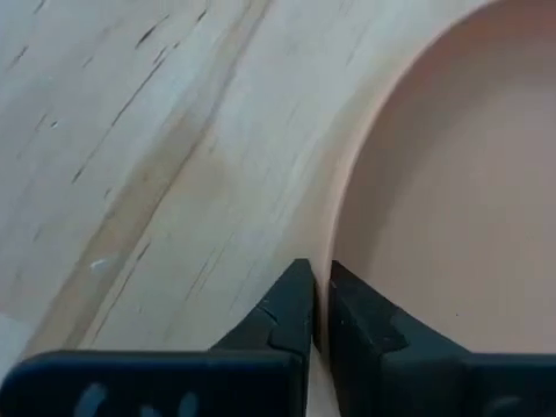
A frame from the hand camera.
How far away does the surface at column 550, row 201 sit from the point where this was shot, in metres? around 0.141 metres
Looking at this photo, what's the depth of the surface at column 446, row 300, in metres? around 0.128 metres
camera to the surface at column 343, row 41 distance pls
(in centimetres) around 11.9 centimetres
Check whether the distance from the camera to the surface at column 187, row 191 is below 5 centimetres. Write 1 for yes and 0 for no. 0
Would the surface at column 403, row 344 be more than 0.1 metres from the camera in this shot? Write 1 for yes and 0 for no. 0
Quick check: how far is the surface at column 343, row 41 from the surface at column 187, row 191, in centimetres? around 6.8 centimetres
